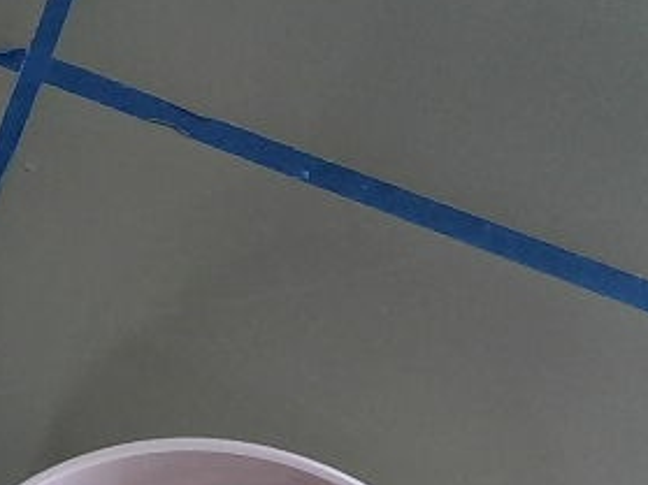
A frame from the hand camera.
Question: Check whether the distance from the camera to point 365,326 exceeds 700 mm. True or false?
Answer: False

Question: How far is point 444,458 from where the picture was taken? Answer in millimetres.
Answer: That's 371 mm.

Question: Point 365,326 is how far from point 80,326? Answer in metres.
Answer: About 0.108 m, straight-line.

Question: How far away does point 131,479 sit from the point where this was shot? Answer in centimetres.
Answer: Roughly 31.6 cm.

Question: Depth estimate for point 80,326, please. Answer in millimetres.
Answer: Maybe 398 mm.

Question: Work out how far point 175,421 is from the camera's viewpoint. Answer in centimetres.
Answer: 38.8 cm, roughly.

